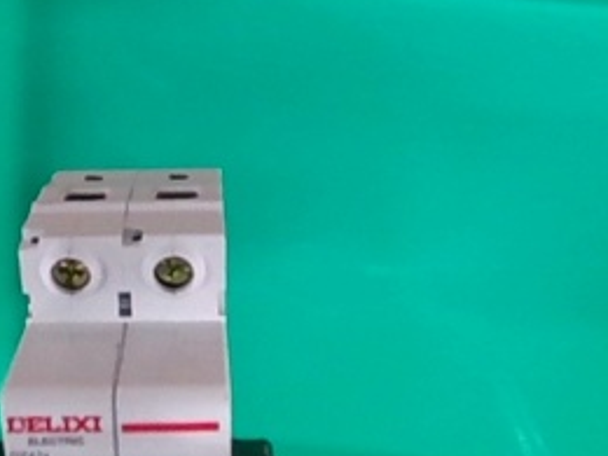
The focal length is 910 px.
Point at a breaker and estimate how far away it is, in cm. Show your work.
Position in the image: (118, 433)
Endpoints: (3, 411), (230, 406)
Size in pixels = sqrt((230 - 3)^2 + (411 - 406)^2) = 227 px
Physical size ≈ 3.5 cm
Depth = focal length * physical size / size in pixels = 910 * 3.5 / 227 = 14.0 cm
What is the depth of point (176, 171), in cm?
18.7
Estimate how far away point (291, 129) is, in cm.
31.0
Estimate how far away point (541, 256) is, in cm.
32.0
